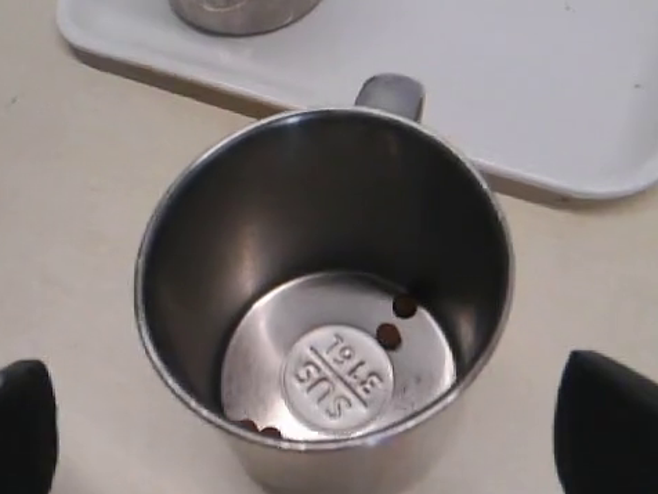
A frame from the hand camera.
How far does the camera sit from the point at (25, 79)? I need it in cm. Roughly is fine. 31 cm.
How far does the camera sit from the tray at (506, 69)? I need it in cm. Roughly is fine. 30 cm.
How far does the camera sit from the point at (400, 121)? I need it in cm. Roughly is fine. 18 cm.
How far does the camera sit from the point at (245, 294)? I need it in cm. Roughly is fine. 23 cm.
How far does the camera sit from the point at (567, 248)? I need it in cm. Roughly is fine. 25 cm.
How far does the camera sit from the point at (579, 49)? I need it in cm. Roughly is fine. 30 cm.
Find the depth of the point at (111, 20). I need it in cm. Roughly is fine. 33 cm.
